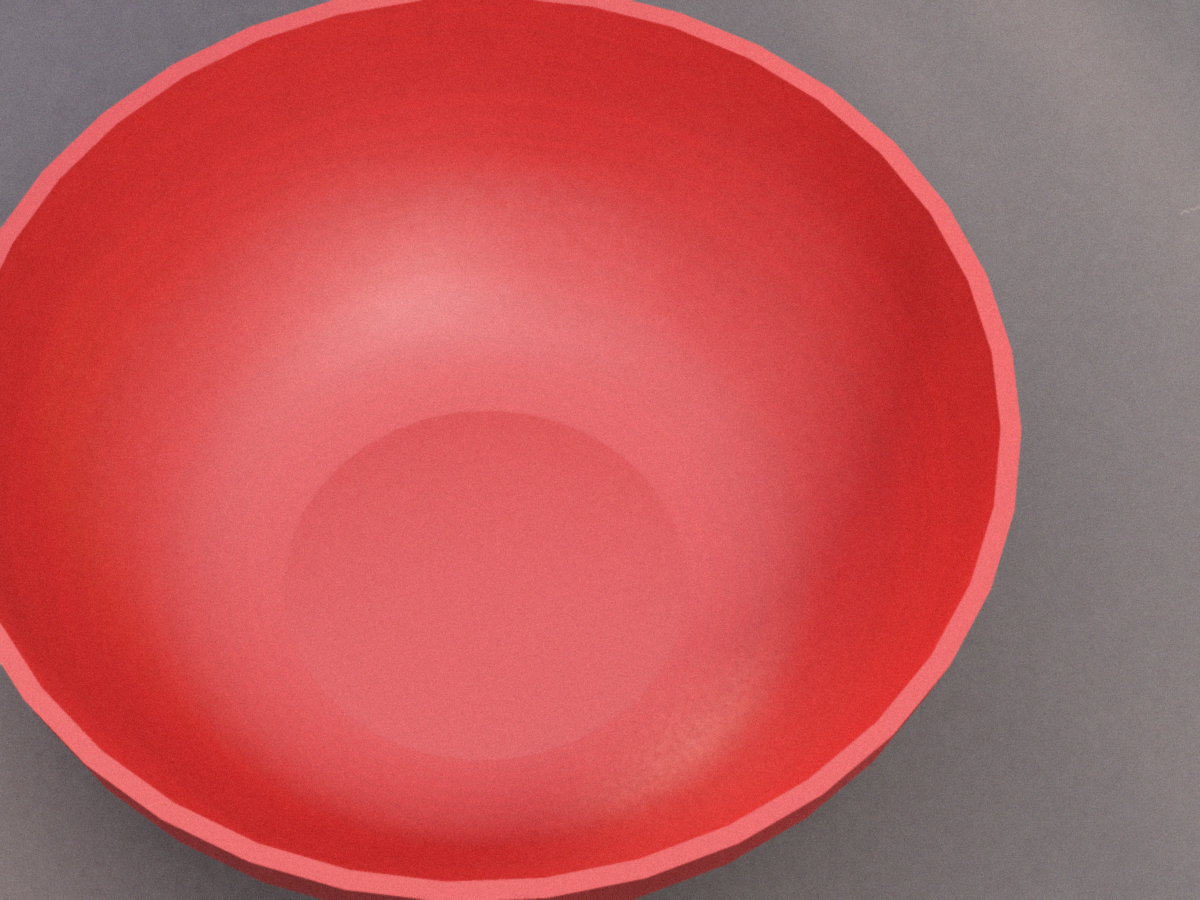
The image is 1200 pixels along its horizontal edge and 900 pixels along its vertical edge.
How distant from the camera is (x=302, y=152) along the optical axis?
625 millimetres

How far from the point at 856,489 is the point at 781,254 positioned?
0.133 feet

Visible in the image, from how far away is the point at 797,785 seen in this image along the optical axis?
568mm

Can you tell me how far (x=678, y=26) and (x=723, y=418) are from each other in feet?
0.209

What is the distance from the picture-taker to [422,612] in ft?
2.014

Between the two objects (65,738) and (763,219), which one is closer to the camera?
(65,738)

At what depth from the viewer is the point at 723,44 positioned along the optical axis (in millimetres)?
609

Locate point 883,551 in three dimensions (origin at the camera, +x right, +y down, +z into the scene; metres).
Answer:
(0.043, 0.016, 0.600)

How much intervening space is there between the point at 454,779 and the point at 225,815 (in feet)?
0.135

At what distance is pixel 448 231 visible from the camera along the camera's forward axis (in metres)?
0.635

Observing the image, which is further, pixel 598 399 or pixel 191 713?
pixel 598 399

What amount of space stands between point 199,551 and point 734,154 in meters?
0.105

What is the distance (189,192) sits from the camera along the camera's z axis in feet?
2.026

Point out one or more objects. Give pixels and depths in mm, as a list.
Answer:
- bowl [490, 448]: 630 mm

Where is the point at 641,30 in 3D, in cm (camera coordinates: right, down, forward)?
(0.7, -6.6, 61.4)

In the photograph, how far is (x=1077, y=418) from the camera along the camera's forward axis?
2.095 ft

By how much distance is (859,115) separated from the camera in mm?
602
